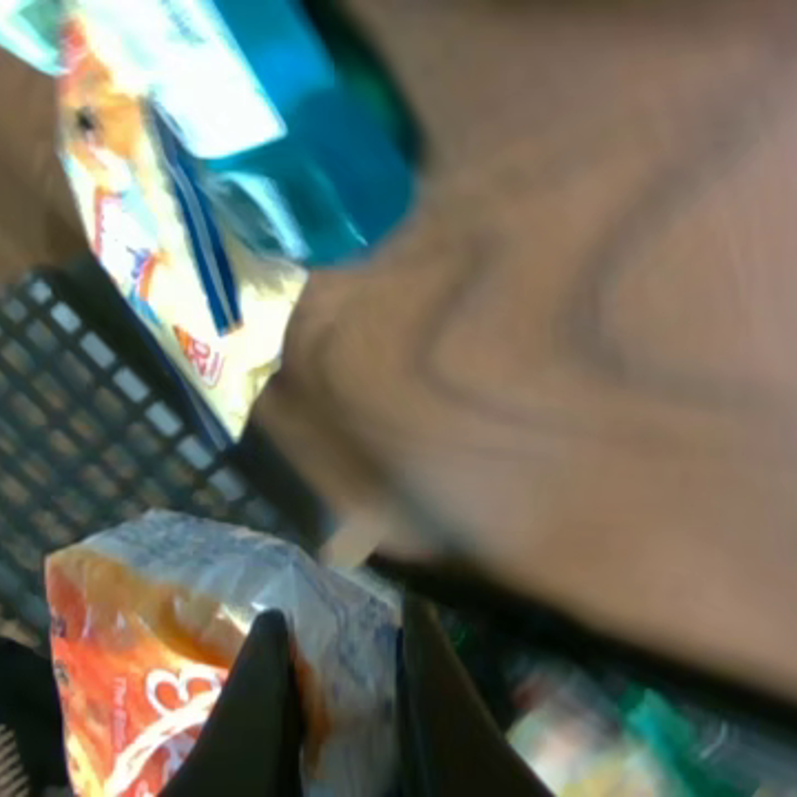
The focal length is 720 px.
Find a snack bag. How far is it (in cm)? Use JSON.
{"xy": [213, 295], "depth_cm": 23.0}
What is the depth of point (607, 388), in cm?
20.2
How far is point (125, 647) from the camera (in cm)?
10.3
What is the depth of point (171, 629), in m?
0.10
